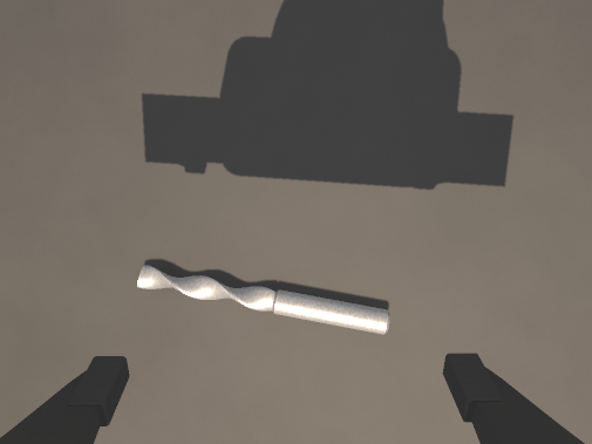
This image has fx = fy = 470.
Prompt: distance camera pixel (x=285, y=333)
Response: About 227 mm

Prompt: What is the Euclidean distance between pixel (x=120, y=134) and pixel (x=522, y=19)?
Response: About 179 mm

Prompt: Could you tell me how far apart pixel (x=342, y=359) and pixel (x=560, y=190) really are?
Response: About 122 mm

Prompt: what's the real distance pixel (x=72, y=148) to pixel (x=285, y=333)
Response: About 133 mm

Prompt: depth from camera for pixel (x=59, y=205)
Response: About 227 mm

